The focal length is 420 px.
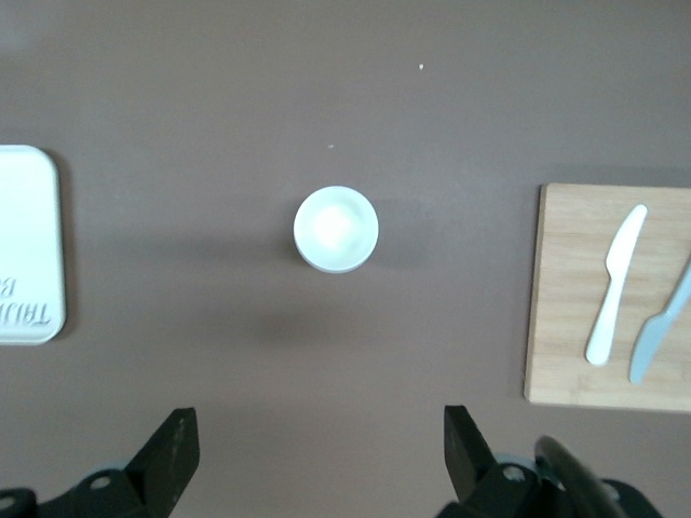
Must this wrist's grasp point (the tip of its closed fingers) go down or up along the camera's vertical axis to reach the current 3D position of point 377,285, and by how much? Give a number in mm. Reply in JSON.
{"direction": "up", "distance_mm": 33}

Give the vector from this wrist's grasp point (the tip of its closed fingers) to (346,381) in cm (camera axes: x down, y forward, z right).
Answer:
(7.6, 30.6, 0.8)

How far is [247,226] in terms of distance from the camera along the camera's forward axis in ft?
1.508

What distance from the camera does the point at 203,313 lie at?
47.0 cm

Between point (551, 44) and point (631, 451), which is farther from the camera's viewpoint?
point (631, 451)

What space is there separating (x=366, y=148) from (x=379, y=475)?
1.211ft

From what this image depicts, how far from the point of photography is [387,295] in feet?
1.510

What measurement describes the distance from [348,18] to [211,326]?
365 millimetres

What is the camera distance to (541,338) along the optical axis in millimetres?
447

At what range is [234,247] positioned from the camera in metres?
0.462

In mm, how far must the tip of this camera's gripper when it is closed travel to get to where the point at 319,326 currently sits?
303

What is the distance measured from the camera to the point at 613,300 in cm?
43.7

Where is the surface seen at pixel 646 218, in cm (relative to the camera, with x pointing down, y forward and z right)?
(-4.4, 43.0, 31.0)

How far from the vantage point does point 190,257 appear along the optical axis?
465mm

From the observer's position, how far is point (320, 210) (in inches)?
15.00

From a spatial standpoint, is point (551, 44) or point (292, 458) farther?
point (292, 458)

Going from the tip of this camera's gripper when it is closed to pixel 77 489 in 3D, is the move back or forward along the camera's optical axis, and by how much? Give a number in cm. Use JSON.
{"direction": "back", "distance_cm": 6.1}

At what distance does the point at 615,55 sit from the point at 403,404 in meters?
0.435

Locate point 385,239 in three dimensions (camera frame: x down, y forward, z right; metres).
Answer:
(-0.024, 0.455, 0.041)

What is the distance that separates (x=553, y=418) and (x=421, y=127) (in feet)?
1.158

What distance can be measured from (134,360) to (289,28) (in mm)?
408

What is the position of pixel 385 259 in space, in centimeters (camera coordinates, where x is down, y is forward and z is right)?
(-0.1, 45.7, 4.1)

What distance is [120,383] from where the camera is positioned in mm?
480

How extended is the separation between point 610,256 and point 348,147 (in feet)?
0.981
